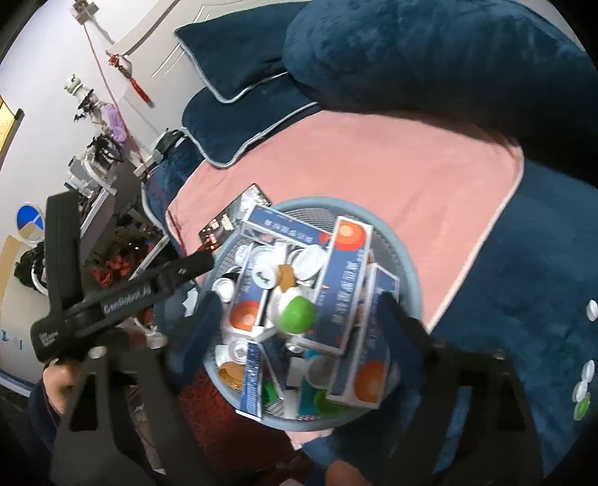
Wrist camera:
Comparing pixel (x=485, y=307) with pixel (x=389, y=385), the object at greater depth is pixel (x=485, y=307).
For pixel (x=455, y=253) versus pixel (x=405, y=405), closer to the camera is pixel (x=405, y=405).
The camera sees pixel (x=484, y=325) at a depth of 6.8 inches.
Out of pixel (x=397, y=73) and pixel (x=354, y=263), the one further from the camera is pixel (x=397, y=73).
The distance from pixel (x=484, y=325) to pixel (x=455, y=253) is 3.6 inches.
